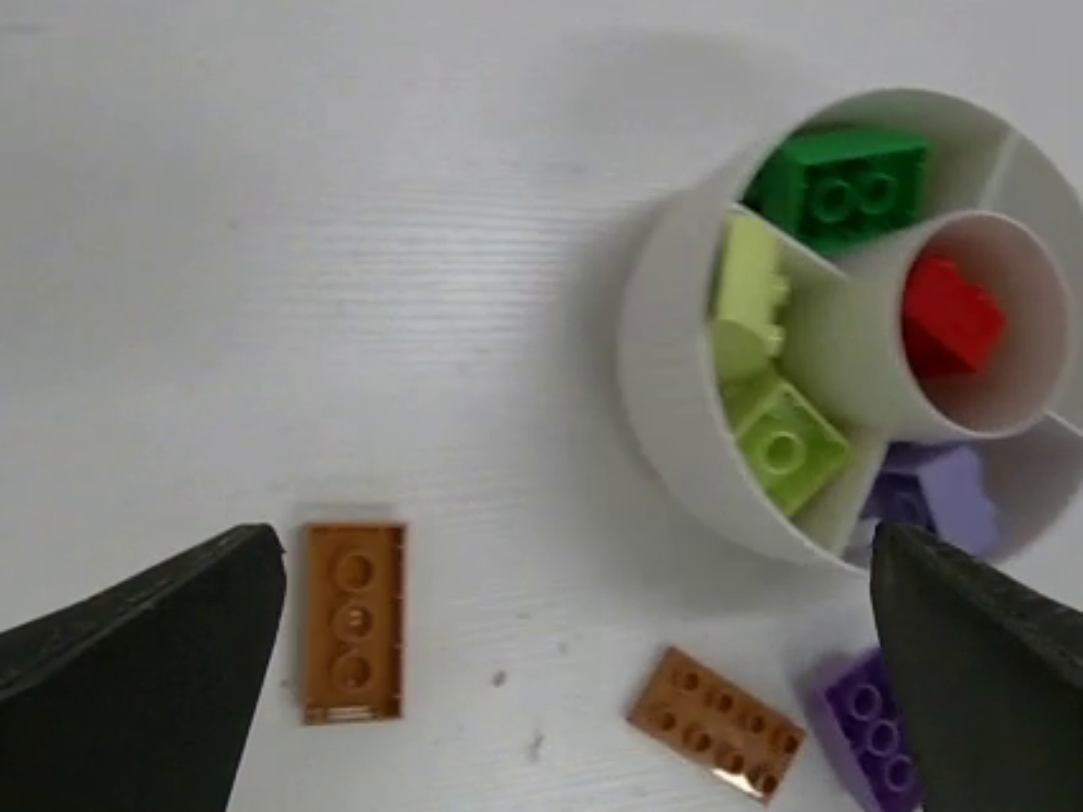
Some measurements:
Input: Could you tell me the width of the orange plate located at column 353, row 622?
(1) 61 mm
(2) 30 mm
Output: (2)
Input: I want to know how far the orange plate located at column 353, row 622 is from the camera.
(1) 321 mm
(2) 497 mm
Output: (1)
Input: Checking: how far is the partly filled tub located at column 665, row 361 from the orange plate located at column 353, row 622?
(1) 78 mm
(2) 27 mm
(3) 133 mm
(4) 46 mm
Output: (3)
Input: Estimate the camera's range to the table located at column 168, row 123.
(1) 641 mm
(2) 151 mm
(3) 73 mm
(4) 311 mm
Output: (4)
